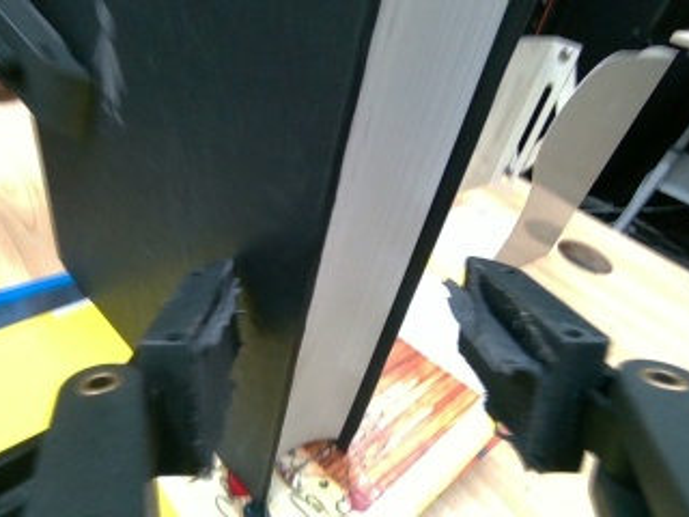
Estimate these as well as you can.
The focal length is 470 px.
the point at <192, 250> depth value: 12.6 centimetres
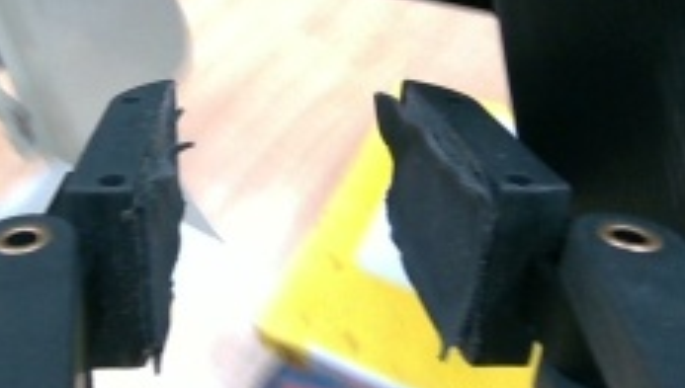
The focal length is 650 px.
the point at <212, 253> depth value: 33.8 centimetres
